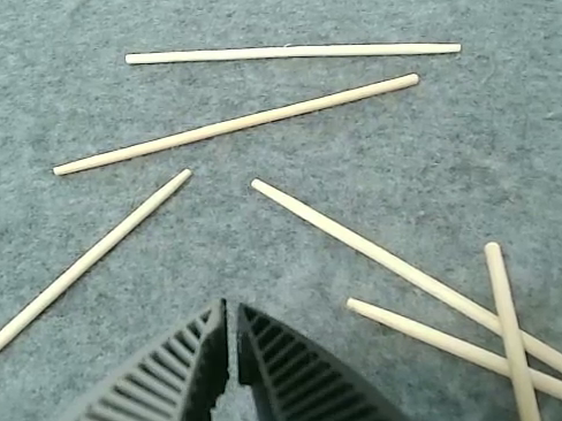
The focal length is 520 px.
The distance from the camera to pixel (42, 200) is 19 cm.
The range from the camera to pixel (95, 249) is 18 cm.
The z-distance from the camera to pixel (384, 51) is 22 cm.
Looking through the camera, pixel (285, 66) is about 22 cm away.
